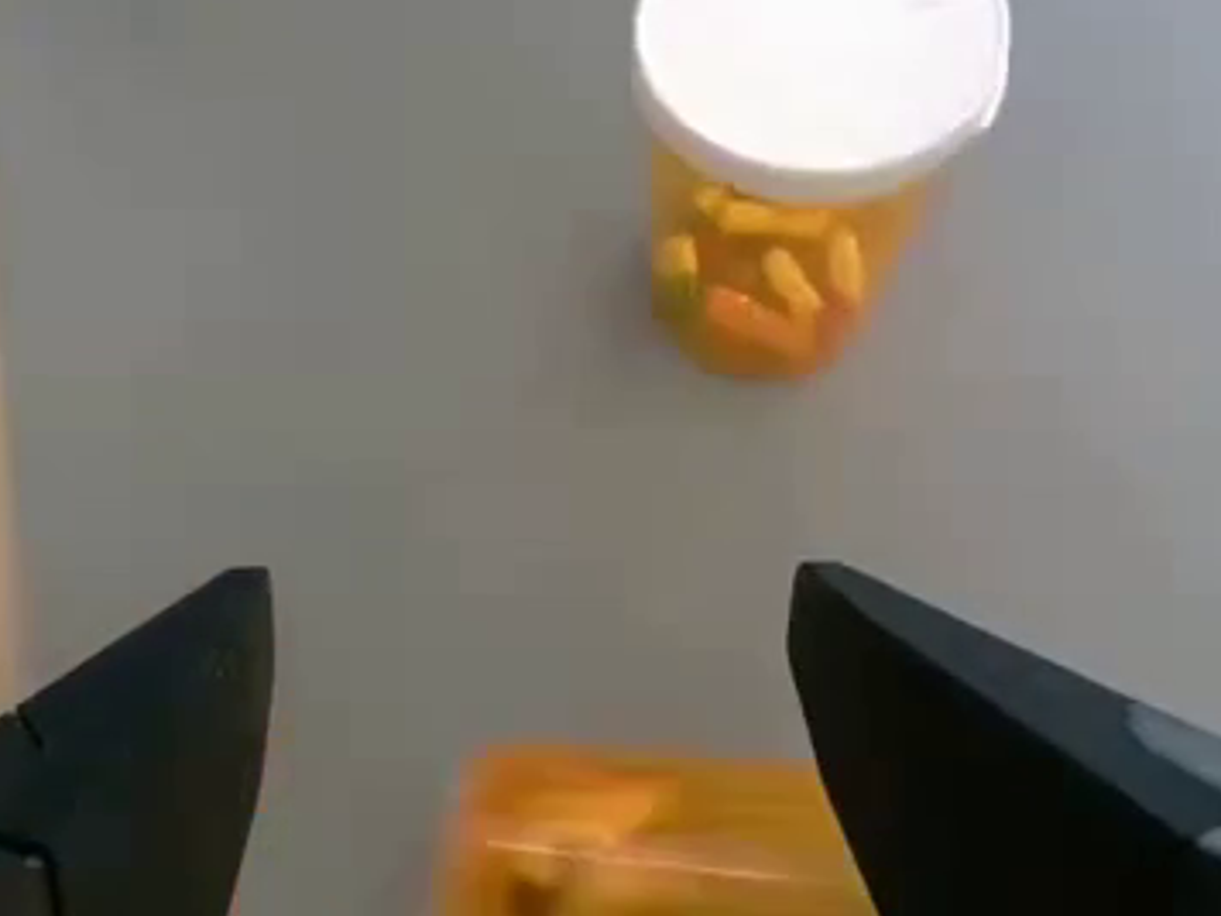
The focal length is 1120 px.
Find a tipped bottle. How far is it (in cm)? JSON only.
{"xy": [649, 907], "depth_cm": 13.6}
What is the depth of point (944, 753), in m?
0.080
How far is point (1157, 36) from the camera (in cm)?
19.7
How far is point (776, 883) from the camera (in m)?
0.134
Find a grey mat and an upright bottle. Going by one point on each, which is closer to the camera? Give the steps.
Grey mat: at (392, 406), depth ≈ 19.2 cm
Upright bottle: at (811, 101), depth ≈ 12.7 cm
Comparison: 12.7 < 19.2
Answer: upright bottle
